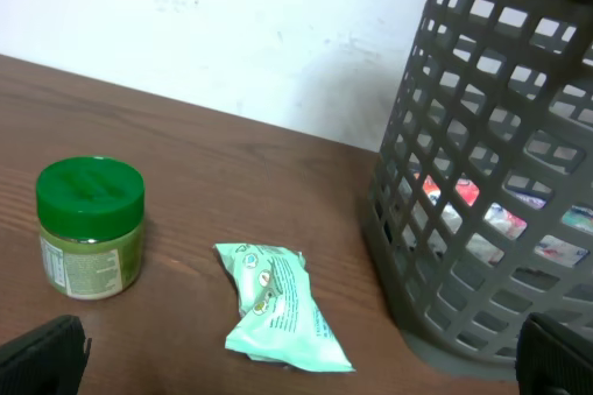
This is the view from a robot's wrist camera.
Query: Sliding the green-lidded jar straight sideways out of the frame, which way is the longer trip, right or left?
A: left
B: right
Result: B: right
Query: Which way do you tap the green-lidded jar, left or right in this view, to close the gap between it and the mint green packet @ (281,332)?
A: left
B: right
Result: B: right
